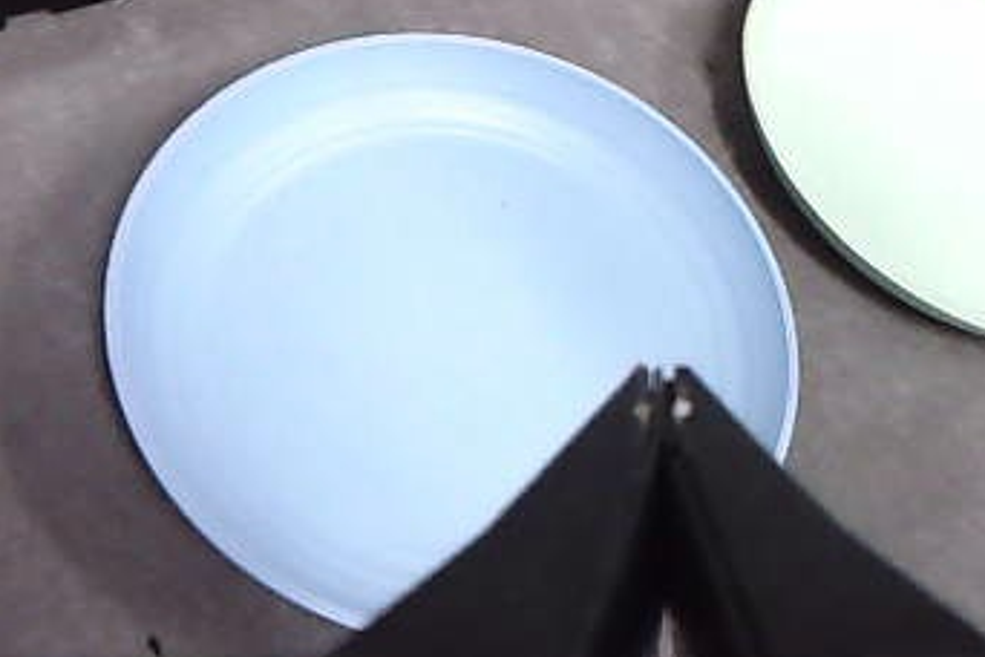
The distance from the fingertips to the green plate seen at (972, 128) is 42.3 centimetres.
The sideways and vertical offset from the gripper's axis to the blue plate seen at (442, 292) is 6.7 centimetres to the left and 10.9 centimetres down.
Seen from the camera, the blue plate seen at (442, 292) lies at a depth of 39.8 centimetres.
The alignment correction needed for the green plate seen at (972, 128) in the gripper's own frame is 12.7 centimetres to the right and 10.7 centimetres down.
